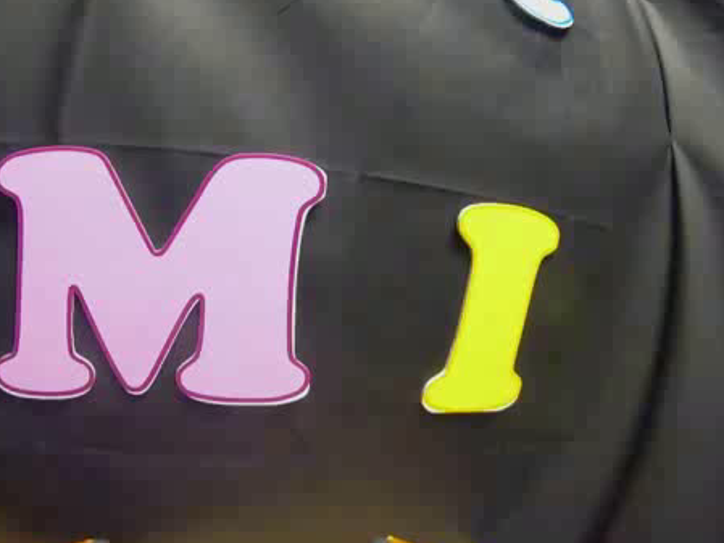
The distance from the camera to point (529, 310) is 73 centimetres.
The camera is separated from point (66, 377) by 49 centimetres.
Measured in 3D, the distance from point (521, 99) to point (529, 310) is 36 centimetres.
Between point (424, 303) and point (586, 126), the lens is nearest to point (424, 303).
Seen from the camera, point (158, 495) lies at a depth of 56 centimetres.
In this image, the depth of point (521, 99) is roughly 73 centimetres.
The actual distance between point (66, 377) and point (158, 495) is close to 22 centimetres.
